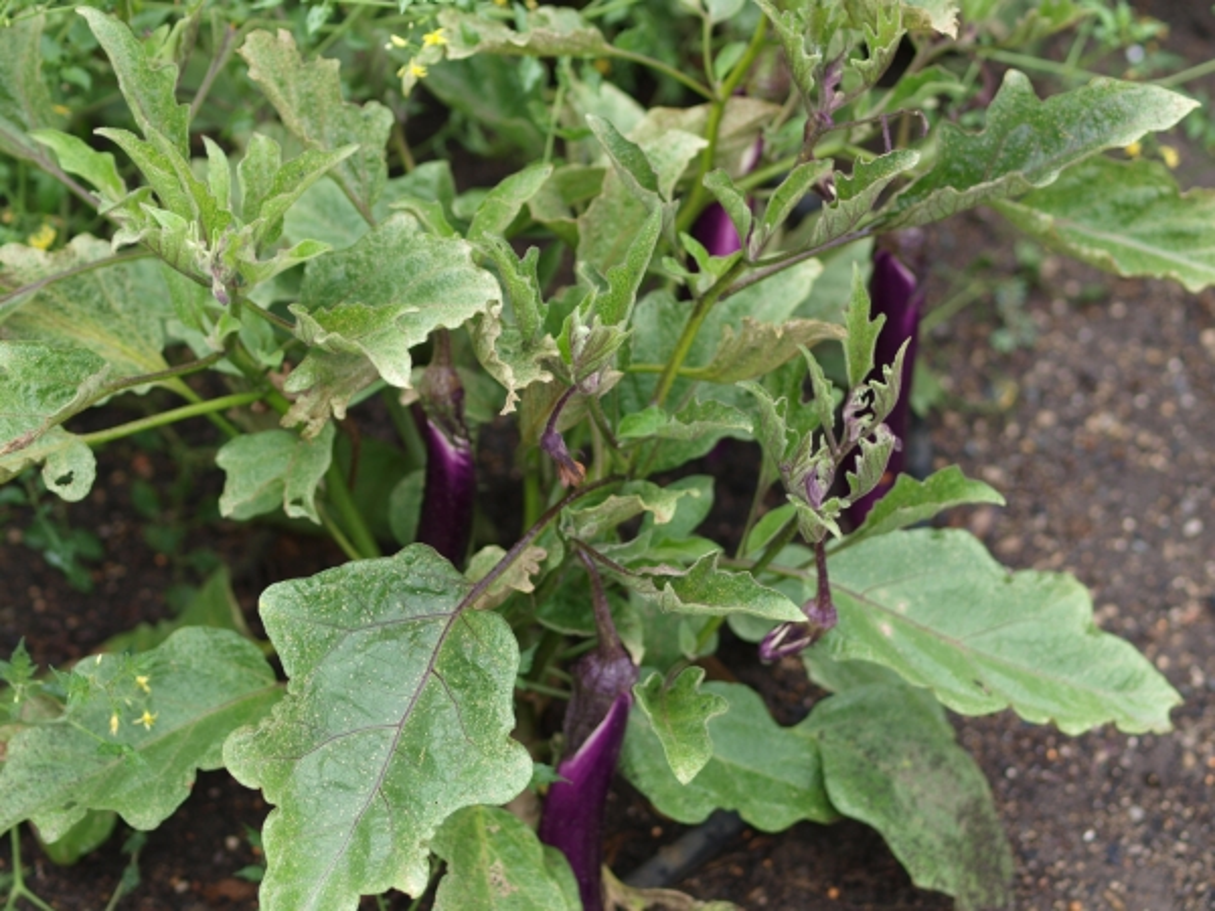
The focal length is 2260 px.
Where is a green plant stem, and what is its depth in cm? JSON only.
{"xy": [715, 126], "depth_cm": 132.5}
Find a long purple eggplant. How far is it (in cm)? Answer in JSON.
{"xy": [892, 337], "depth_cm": 145.2}
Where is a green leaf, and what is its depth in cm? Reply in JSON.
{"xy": [991, 636], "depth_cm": 129.0}
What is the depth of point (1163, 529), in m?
1.61
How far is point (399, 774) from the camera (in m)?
1.12
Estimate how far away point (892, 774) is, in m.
1.33
